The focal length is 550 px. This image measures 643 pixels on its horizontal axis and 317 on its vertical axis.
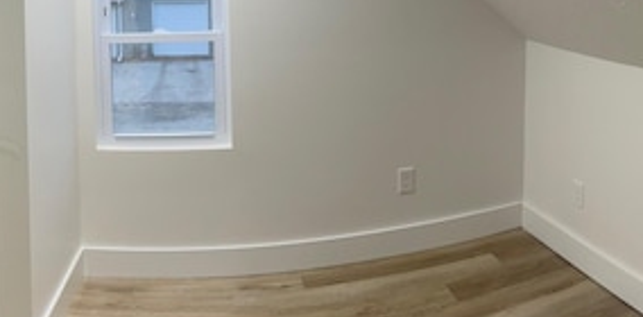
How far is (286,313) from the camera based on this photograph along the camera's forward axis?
2408mm

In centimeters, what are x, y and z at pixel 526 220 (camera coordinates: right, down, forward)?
(108, 31, 317)

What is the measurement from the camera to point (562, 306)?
8.21ft

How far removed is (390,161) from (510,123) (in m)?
0.71

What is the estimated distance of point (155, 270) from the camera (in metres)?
2.62

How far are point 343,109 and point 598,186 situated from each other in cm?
120

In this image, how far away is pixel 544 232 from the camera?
9.96 feet

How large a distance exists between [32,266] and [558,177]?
244cm

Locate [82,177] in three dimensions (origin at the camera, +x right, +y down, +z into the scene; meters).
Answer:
(-1.14, 0.09, 2.50)

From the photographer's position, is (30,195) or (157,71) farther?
(157,71)

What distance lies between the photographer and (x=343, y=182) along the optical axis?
2.78 m

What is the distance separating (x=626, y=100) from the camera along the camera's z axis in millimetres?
2460

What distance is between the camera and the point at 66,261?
232 centimetres

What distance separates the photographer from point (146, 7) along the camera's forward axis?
250 centimetres

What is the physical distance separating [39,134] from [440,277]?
1869 mm

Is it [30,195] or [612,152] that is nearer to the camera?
[30,195]

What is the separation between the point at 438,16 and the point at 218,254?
1584 millimetres

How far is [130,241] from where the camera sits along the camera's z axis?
102 inches

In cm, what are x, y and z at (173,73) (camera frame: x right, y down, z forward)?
(-74, -42, 259)

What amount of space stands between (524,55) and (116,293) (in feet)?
7.68

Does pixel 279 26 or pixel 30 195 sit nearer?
pixel 30 195
